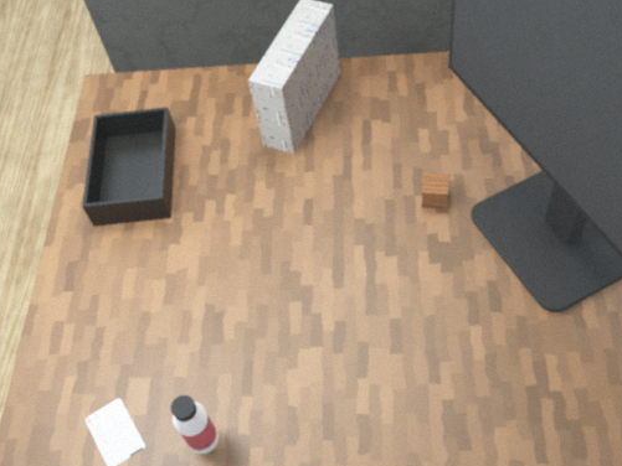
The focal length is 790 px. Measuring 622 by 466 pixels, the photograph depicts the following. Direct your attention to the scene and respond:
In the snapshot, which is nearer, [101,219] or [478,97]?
[478,97]

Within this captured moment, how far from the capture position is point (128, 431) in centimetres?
109.4

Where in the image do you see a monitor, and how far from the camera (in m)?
[595,129], 0.952 m

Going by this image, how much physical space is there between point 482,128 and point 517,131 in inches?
7.76

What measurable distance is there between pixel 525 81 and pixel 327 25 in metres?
0.393

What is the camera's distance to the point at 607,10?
0.833 metres

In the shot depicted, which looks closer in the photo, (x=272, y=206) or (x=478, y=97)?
(x=478, y=97)

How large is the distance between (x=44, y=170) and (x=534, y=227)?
1.766 m

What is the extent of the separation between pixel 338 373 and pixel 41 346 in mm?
448

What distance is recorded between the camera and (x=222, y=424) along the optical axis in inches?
42.76

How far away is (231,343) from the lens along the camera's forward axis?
1154 millimetres

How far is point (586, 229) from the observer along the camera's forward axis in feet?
3.892

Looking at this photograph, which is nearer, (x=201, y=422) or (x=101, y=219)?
(x=201, y=422)

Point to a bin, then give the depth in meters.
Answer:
(130, 167), 1.360 meters

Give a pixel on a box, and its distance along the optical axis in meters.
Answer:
[296,74], 1.250 meters

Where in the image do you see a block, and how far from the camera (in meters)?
(435, 190), 1.220 meters

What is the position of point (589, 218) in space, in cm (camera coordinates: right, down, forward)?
(37.6, -1.9, 106.0)

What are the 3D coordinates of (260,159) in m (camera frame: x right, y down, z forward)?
(-0.086, -0.126, 1.344)

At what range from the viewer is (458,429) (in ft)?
3.433

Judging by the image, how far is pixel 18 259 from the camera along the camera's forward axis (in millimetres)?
2316

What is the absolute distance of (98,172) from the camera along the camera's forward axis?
1.338 m
